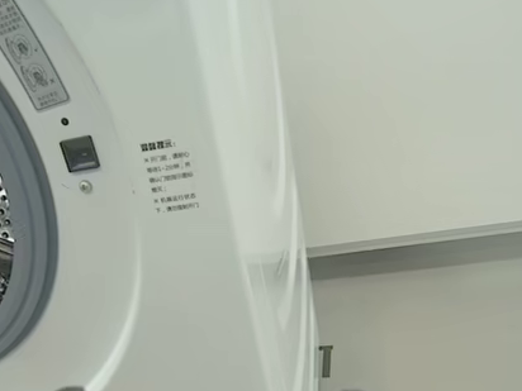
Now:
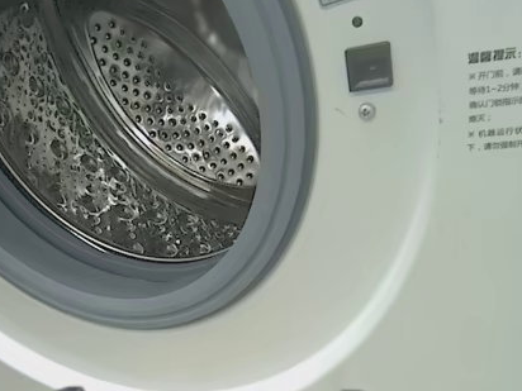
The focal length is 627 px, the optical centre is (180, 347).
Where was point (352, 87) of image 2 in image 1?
[71, 169]
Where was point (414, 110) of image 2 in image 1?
[118, 184]
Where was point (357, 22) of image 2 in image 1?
[65, 121]
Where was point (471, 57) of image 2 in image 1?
[143, 147]
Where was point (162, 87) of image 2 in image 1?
out of view
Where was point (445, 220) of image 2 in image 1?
[154, 266]
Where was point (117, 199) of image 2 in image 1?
out of view
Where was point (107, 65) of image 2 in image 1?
out of view
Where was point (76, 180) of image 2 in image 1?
out of view
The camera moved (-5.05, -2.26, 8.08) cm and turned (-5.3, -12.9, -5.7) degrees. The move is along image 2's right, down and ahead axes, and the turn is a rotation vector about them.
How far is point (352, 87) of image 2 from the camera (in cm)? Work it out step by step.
In image 1: (71, 169)
Lens distortion: small
Corrected for the turn = (71, 169) rotated by (5.3, 12.9, 5.7) degrees = (233, 103)
Shift in x = 233 - 352 = -119 px
Pixels from centre = 233 - 180 = 53 px
Depth = (focal length * move right - pixels from centre * move ahead) / shift = (627 * (-5.05) - 53 * 8.08) / (-119) = (-3166.35 - 428.24) / (-119) = -3594.59 / (-119) = 30.2 cm
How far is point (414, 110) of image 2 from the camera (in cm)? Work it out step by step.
In image 1: (118, 184)
Lens distortion: small
Corrected for the turn = (118, 184) rotated by (5.3, 12.9, 5.7) degrees = (280, 121)
Shift in x = 280 - 414 = -134 px
Pixels from centre = 280 - 180 = 100 px
Depth = (focal length * move right - pixels from centre * move ahead) / shift = (627 * (-5.05) - 100 * 8.08) / (-134) = (-3166.35 - 808) / (-134) = -3974.35 / (-134) = 29.7 cm
